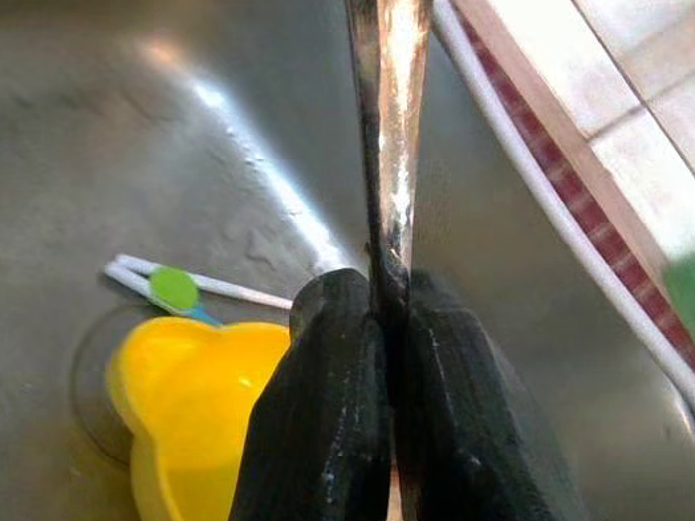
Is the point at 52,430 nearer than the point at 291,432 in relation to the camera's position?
No

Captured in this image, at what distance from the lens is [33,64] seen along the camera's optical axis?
269mm

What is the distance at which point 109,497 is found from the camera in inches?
8.35

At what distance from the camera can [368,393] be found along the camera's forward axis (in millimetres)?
66

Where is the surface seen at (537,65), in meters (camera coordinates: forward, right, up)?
(0.355, 0.125, 0.128)

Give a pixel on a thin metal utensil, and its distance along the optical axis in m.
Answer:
[382, 105], 0.078 m

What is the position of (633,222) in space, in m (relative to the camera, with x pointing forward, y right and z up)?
(0.320, 0.168, 0.023)

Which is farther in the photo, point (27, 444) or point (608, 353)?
point (608, 353)

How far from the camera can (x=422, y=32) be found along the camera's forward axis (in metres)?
0.08

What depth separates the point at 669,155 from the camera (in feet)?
1.11

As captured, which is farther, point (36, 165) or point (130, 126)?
point (130, 126)

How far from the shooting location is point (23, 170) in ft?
0.81

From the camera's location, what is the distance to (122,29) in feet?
0.96

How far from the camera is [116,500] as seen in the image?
21.4 cm

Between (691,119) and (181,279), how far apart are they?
0.31 metres

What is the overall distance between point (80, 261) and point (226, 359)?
0.280 ft

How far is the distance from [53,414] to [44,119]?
0.15 m

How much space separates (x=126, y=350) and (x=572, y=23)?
32.4 cm
